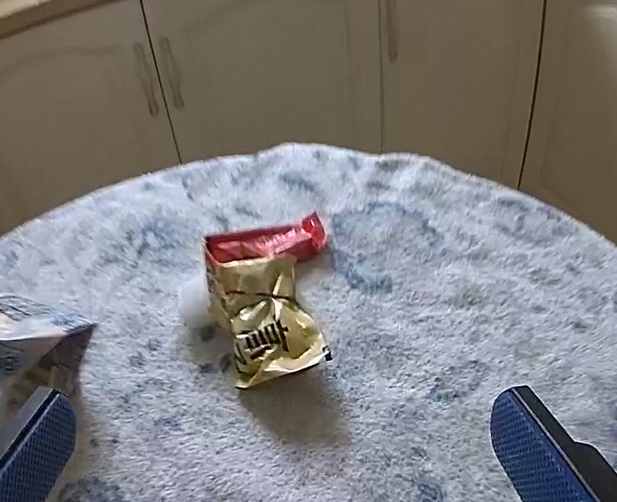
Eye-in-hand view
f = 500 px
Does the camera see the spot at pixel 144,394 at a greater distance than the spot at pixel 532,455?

yep

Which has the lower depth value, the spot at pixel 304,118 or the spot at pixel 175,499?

The spot at pixel 175,499 is in front.

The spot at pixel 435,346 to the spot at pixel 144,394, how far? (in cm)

About 14.2 centimetres apart.

